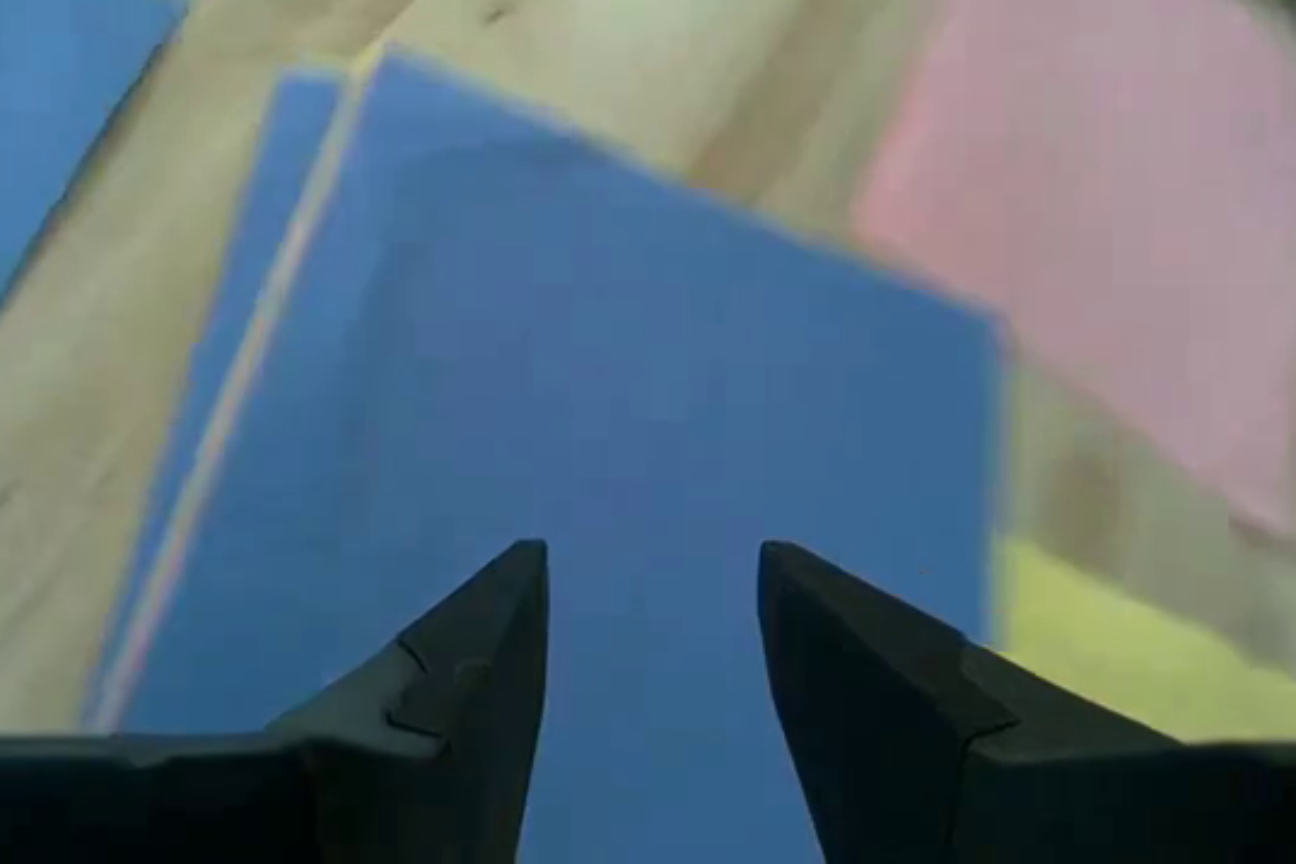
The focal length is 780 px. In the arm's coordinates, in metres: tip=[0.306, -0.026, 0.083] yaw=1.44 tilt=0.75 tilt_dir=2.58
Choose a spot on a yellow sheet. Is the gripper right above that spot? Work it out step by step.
Yellow sheet: pixel (1080, 633)
Going straight down, the gripper lands at: (485, 627)
Gap right in the picture ≈ 0.204 m
Gap up in the picture ≈ 0.003 m
Picture right, in the arm's axes = (cos(yaw), sin(yaw)) = (cos(1.44), sin(1.44)) = (0.130, 0.991)
Picture up, in the arm's axes = (-sin(yaw), cos(yaw)) = (-0.991, 0.130)
Move = gap right × picture right + gap up × picture up = 0.204 × (0.130, 0.991) + 0.003 × (-0.991, 0.130) = (0.024, 0.203) m
New position = tip + move = (0.306, -0.026) + (0.024, 0.203) = (0.330, 0.177) m
Distance to move = √(0.024² + 0.203²) = 0.204 m
Lined up (within 0.02 m)? 0.204 ≥ 0.02, so no
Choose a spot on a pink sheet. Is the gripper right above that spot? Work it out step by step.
Pink sheet: pixel (1099, 196)
Going straight down, the gripper lands at: (485, 627)
Gap right in the picture ≈ 0.257 m
Gap up in the picture ≈ 0.183 m
Picture right, in the arm's axes = (cos(yaw), sin(yaw)) = (cos(1.44), sin(1.44)) = (0.130, 0.991)
Picture up, in the arm's axes = (-sin(yaw), cos(yaw)) = (-0.991, 0.130)
Move = gap right × picture right + gap up × picture up = 0.257 × (0.130, 0.991) + 0.183 × (-0.991, 0.130) = (-0.148, 0.278) m
New position = tip + move = (0.306, -0.026) + (-0.148, 0.278) = (0.158, 0.252) m
Distance to move = √((-0.148)² + 0.278²) = 0.315 m
Lined up (within 0.02 m)? 0.315 ≥ 0.02, so no
